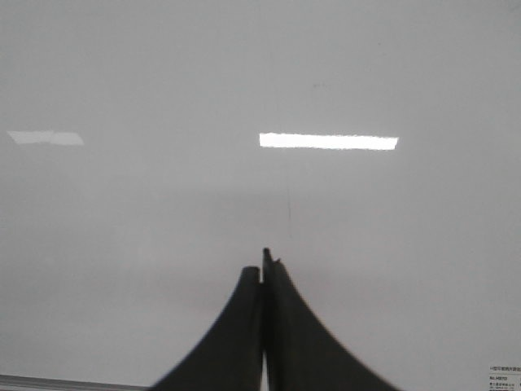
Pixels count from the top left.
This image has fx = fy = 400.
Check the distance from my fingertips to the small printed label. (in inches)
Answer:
11.5 inches
